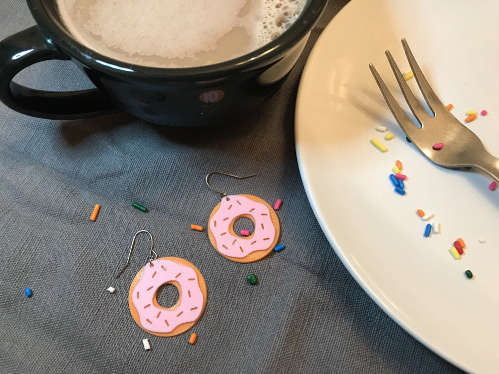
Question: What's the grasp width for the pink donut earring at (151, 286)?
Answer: 2.6 cm

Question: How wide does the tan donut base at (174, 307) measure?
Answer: 2.6 cm

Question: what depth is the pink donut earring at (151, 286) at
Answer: 21.1 cm

